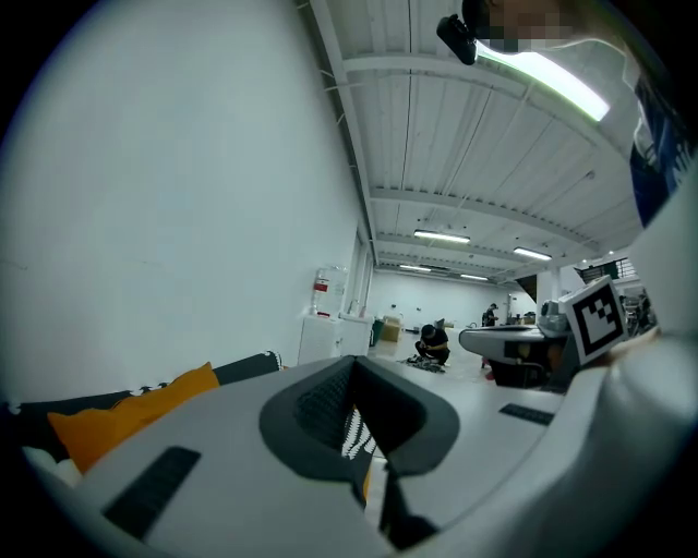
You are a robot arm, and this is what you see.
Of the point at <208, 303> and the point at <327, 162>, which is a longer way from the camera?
The point at <327, 162>

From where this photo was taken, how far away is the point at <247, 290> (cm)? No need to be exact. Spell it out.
Sixty-nine centimetres

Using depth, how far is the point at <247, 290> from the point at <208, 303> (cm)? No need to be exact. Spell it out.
Twenty centimetres

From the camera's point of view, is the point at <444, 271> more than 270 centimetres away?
Yes

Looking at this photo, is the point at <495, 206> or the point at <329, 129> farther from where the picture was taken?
The point at <495, 206>

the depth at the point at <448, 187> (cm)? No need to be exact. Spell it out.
Two hundred twenty centimetres

